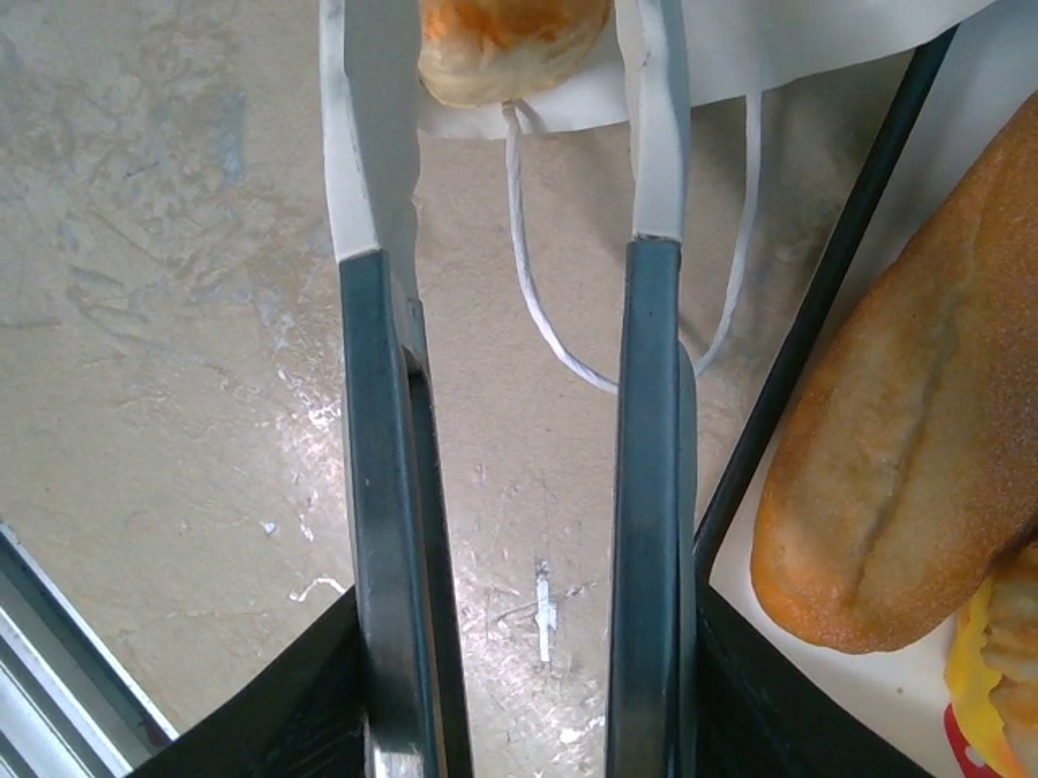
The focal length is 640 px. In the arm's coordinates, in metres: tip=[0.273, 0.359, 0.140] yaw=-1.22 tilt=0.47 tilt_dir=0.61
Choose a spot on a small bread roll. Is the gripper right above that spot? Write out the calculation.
Small bread roll: at (511, 36)
Where the gripper would land: (578, 464)
Offset right in the picture ≈ -0.012 m
Offset up in the picture ≈ 0.121 m
Picture right, in the arm's axes = (cos(yaw), sin(yaw)) = (cos(-1.22), sin(-1.22)) = (0.344, -0.939)
Picture up, in the arm's axes = (-sin(yaw), cos(yaw)) = (0.939, 0.344)
Move = offset right × picture right + offset up × picture up = -0.012 × (0.344, -0.939) + 0.121 × (0.939, 0.344) = (0.109, 0.053) m
Target = tip + move = (0.273, 0.359) + (0.109, 0.053) = (0.382, 0.412) m
Distance to move = √(0.109² + 0.053²) = 0.121 m
Lined up (within 0.02 m)? 0.121 ≥ 0.02, so no
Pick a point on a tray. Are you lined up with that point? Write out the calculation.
Tray: at (819, 310)
Where the gripper would land: (578, 464)
Offset right in the picture ≈ 0.076 m
Offset up in the picture ≈ 0.051 m
Picture right, in the arm's axes = (cos(yaw), sin(yaw)) = (cos(-1.22), sin(-1.22)) = (0.344, -0.939)
Picture up, in the arm's axes = (-sin(yaw), cos(yaw)) = (0.939, 0.344)
Move = offset right × picture right + offset up × picture up = 0.076 × (0.344, -0.939) + 0.051 × (0.939, 0.344) = (0.074, -0.054) m
Target = tip + move = (0.273, 0.359) + (0.074, -0.054) = (0.347, 0.305) m
Distance to move = √(0.074² + (-0.054)²) = 0.092 m
Lined up (within 0.02 m)? 0.092 ≥ 0.02, so no
